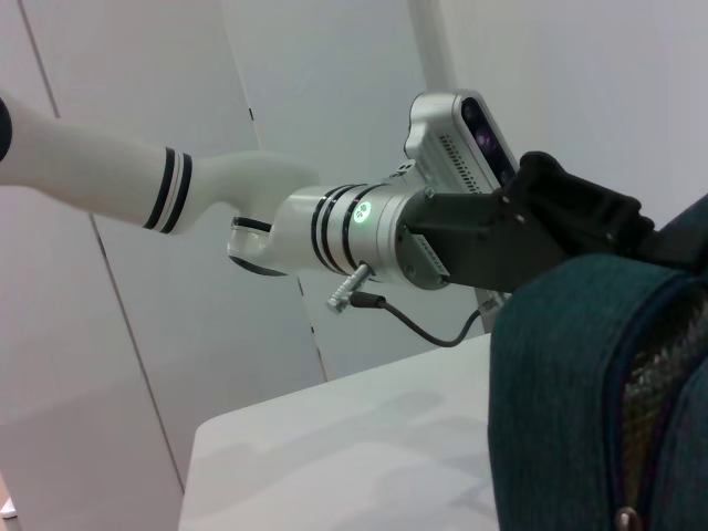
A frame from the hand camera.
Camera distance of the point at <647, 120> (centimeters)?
74.7 cm.

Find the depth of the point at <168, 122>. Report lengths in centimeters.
141.8 cm.

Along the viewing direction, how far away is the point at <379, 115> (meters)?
1.409 m.

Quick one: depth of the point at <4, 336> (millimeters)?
1469 mm.

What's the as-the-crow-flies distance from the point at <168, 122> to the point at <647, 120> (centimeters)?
99.5 cm.

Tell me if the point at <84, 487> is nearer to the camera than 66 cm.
No.

